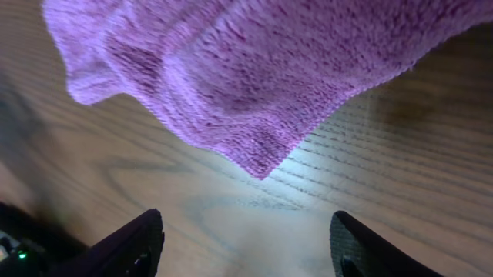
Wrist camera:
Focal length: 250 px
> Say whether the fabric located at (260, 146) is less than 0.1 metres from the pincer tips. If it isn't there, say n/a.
Yes.
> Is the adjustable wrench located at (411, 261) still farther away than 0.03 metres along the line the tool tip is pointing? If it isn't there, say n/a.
n/a
